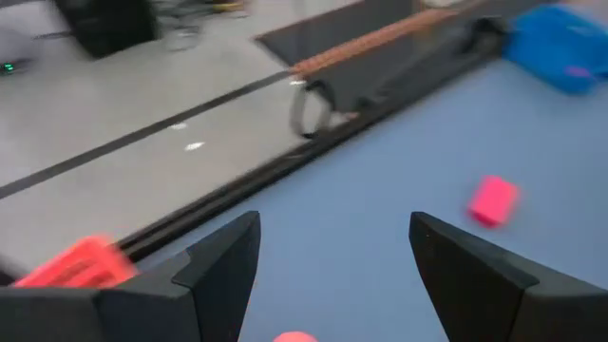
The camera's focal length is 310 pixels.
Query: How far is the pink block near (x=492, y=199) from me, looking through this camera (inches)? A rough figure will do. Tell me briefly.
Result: 13 inches from the camera.
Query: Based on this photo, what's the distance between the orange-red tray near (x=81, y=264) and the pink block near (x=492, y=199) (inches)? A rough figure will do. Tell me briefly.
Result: Estimated: 16 inches.
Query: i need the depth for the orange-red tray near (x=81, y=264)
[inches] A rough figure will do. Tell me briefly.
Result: About 10 inches.
